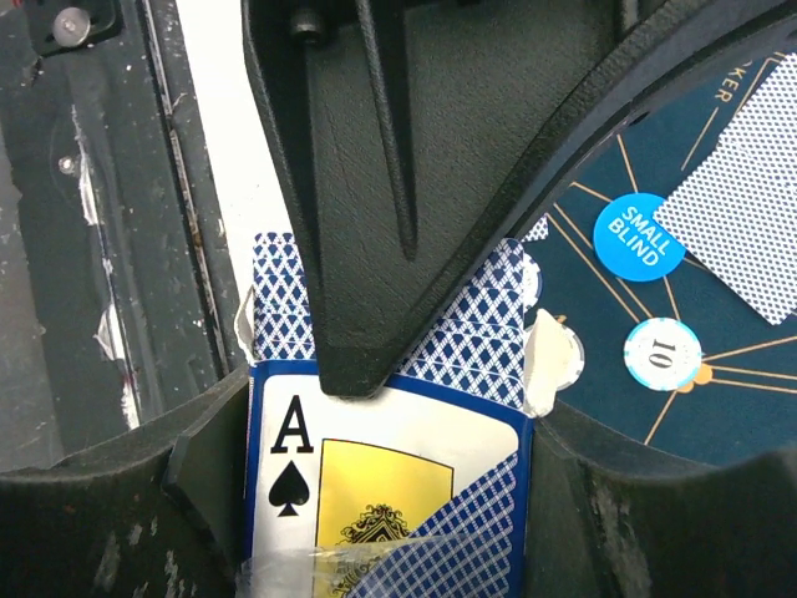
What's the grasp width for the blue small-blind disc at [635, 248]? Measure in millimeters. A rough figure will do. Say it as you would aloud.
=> Thirty-seven millimetres.
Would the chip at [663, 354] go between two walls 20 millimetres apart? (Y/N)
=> N.
